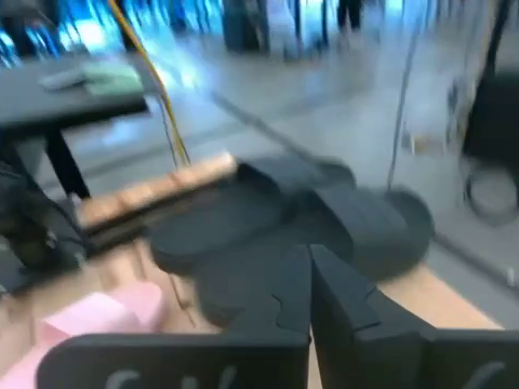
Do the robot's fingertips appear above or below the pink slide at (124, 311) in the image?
above

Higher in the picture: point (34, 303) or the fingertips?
the fingertips

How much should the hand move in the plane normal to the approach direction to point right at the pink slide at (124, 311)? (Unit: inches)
left 7.6 in and down 8.6 in

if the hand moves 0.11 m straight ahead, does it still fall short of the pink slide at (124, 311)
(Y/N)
Y

